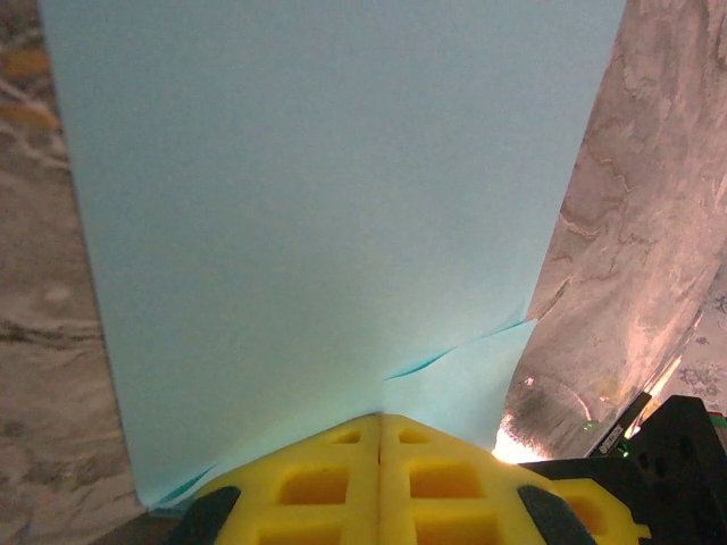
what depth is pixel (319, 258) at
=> 6.3 cm.
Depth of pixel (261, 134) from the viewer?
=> 4.9 cm.
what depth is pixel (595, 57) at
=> 9.7 cm.
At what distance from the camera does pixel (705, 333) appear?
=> 58.9 cm.
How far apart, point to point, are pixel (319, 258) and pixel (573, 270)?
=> 10.9 cm.
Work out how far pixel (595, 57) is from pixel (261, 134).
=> 8.4 cm.
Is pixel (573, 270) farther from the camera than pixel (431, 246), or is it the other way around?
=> Pixel (573, 270).
